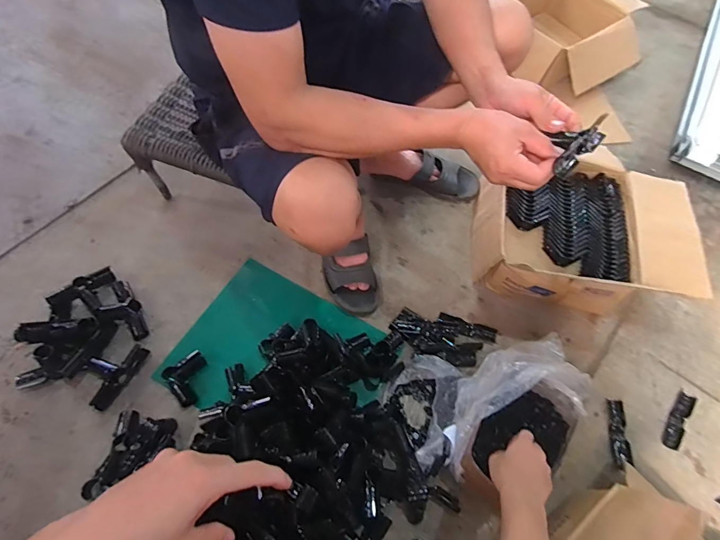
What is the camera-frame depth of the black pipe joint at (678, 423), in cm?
83.4
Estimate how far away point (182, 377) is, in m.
0.78
